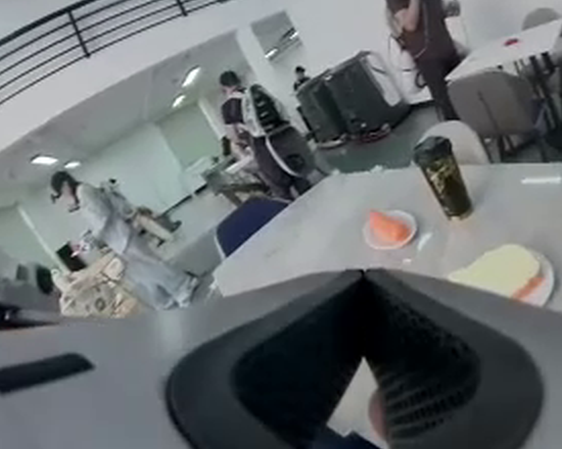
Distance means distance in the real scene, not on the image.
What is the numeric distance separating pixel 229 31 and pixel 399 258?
4666 mm

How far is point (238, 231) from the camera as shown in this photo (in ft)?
4.33

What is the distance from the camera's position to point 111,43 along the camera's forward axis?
366.4 cm

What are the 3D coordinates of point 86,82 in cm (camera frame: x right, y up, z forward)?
(-265.6, 165.3, 366.3)

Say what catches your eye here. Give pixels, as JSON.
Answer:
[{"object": "balcony railing", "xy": [68, 45]}]

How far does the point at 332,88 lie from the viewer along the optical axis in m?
3.71

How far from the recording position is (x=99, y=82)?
3.71 m

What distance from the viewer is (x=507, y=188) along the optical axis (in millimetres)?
587

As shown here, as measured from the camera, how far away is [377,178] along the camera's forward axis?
1048 millimetres

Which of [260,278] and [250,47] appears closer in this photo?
[260,278]

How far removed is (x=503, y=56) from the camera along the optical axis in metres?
1.23

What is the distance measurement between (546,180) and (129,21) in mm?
5010

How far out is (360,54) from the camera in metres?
3.38

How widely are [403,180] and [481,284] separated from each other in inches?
20.52

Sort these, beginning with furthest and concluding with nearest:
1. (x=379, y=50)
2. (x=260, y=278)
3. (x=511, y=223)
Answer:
1. (x=379, y=50)
2. (x=260, y=278)
3. (x=511, y=223)

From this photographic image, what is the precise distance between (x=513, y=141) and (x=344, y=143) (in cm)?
268.7

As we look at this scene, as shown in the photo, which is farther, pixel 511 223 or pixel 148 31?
pixel 148 31

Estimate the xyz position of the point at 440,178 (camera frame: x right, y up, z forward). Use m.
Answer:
(0.323, 0.082, 0.574)
